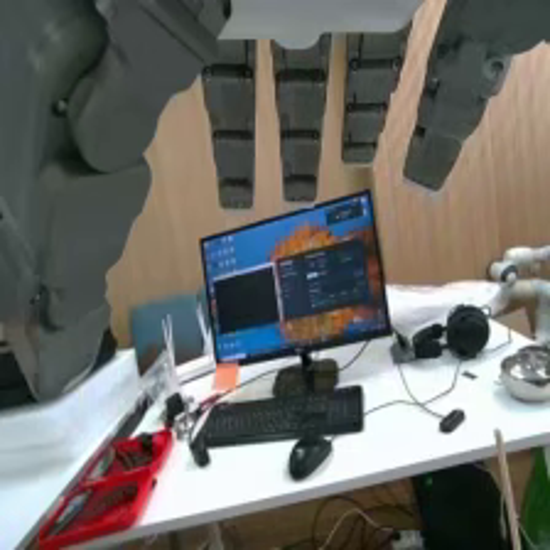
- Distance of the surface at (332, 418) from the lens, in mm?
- Its depth is about 821 mm.
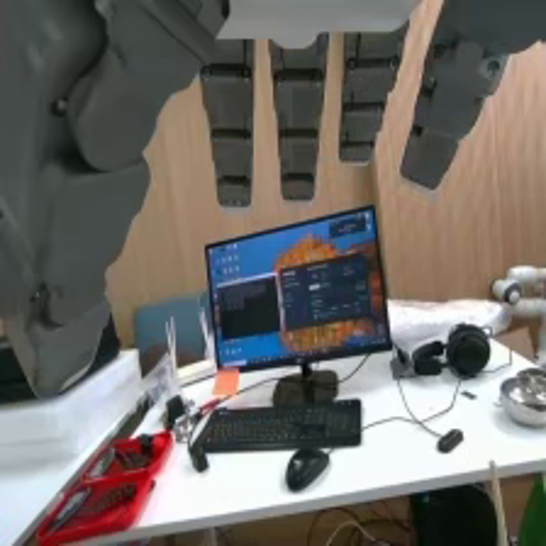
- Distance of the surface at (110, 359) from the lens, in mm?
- Its depth is about 1234 mm.
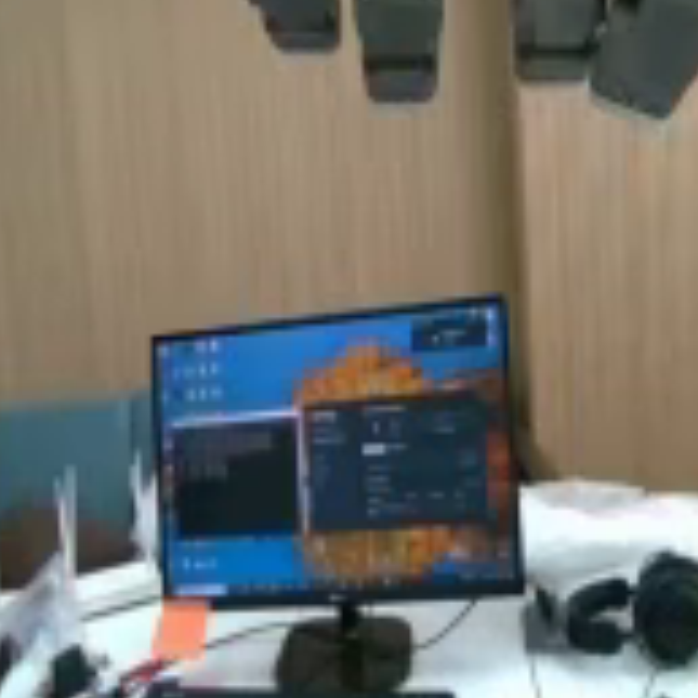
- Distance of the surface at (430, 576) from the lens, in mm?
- Its depth is about 1088 mm.
